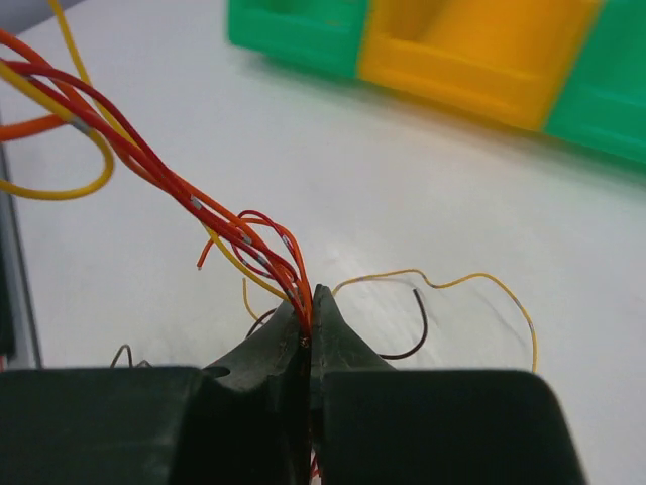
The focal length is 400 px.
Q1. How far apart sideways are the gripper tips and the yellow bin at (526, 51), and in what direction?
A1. right 151 millimeters

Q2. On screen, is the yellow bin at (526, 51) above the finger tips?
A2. yes

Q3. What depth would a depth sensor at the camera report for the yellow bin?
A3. 283 millimeters

